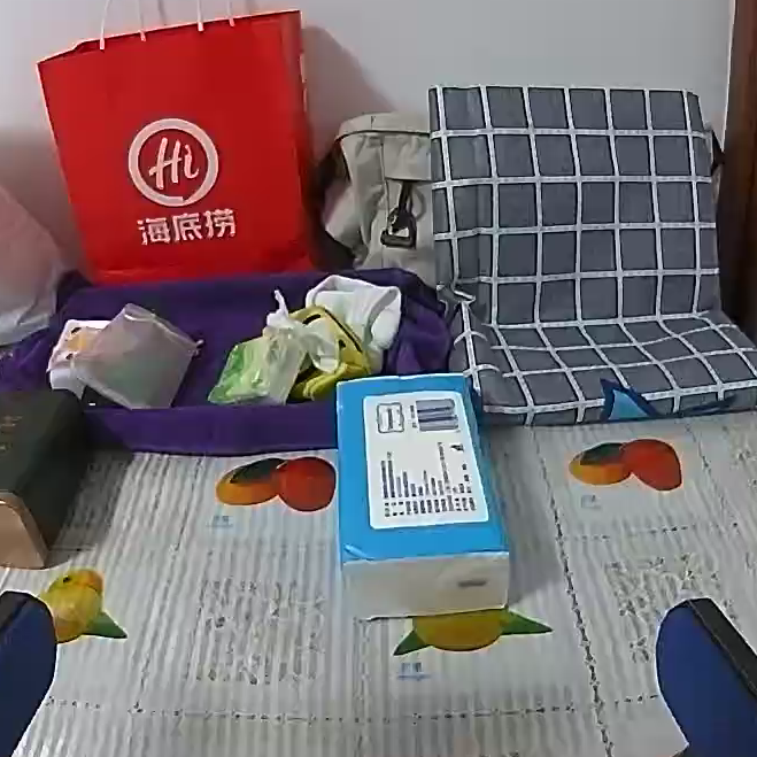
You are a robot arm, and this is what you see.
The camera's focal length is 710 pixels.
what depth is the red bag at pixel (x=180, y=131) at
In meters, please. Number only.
0.583
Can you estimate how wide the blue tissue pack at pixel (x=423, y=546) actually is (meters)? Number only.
0.088
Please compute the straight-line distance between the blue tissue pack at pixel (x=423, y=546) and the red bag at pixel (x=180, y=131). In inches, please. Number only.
16.8
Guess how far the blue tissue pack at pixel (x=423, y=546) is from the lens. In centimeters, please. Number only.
36.0
